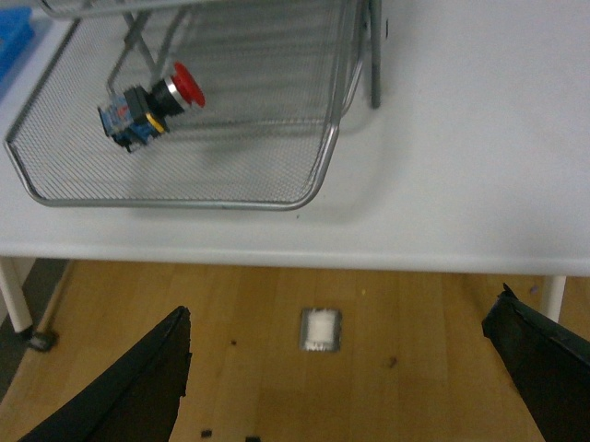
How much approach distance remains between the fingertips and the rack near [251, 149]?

0.299 meters

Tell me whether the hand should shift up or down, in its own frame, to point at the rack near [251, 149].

Down

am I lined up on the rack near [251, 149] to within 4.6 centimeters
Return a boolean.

False

